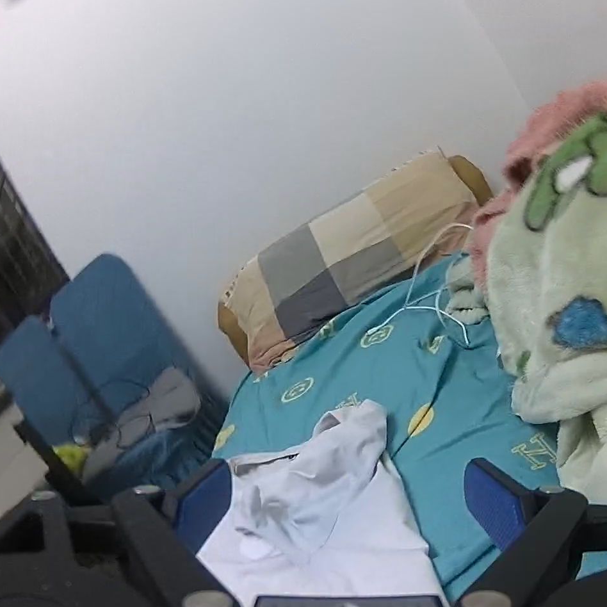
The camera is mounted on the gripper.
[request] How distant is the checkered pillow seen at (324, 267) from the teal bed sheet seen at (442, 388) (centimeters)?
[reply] 59.2 centimeters.
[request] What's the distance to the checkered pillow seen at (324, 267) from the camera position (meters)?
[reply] 1.151 meters.
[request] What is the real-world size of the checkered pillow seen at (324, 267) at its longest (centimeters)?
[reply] 70.7 centimeters.
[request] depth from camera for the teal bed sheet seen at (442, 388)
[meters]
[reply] 0.655 meters.
